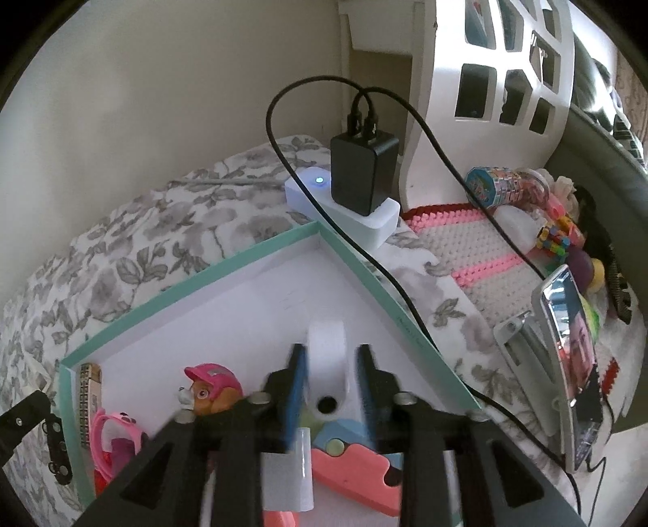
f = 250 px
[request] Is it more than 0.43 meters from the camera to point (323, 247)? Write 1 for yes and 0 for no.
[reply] 0
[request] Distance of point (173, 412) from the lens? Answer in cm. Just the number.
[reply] 13.5
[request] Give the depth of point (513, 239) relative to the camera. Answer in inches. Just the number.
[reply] 9.6
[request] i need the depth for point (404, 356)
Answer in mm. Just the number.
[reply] 159
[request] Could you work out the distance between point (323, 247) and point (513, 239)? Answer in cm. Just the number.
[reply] 23.7
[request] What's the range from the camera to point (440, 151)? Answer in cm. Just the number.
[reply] 11.7
